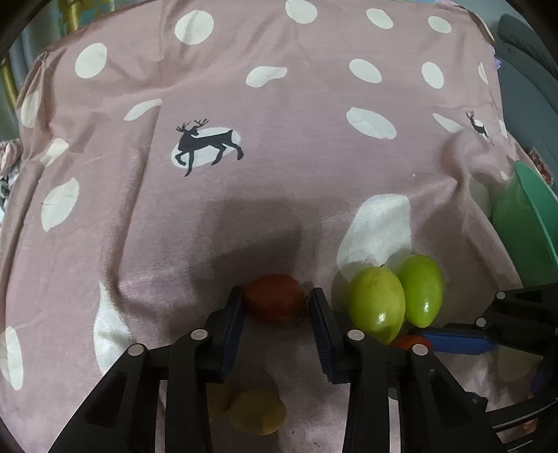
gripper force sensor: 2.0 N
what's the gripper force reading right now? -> it's reading 2.0 N.
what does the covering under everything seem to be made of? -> some kind of fabric
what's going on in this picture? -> a black gripper is reaching around a small round red item on a spotted cloth, with some green and yellowish ones nearby and part of another robotic hand at the right.
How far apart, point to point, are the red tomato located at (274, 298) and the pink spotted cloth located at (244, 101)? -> around 0.248 m
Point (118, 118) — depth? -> around 0.242 m
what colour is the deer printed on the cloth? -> the deer is black.
